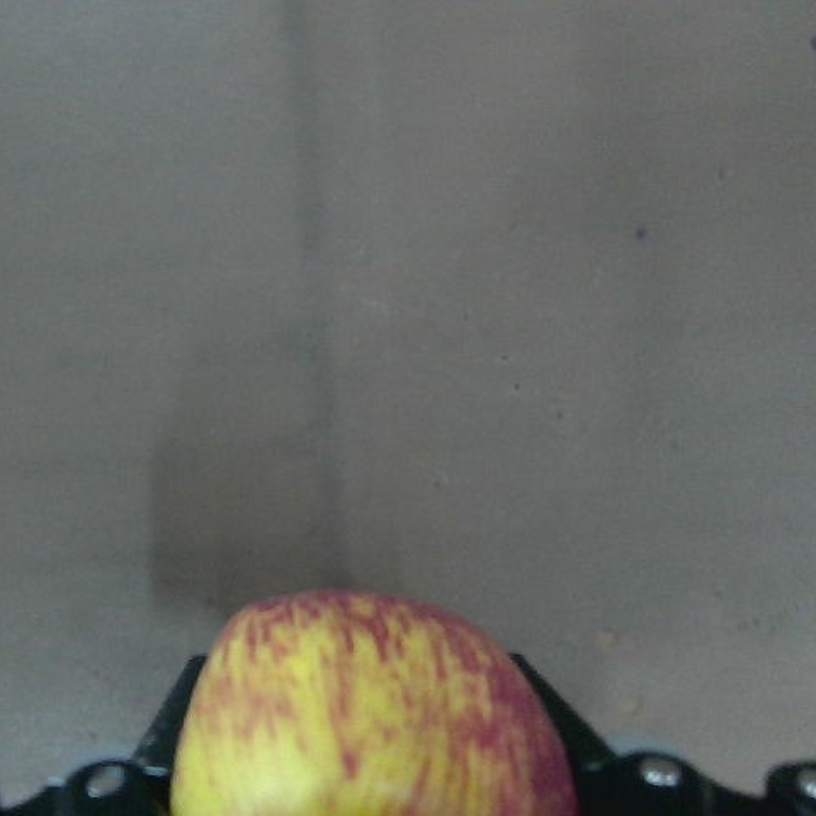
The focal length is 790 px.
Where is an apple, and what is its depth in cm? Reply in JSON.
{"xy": [344, 704], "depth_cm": 10.3}
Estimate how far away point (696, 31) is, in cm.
14.7
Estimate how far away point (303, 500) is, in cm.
15.4
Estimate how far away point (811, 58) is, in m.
0.146
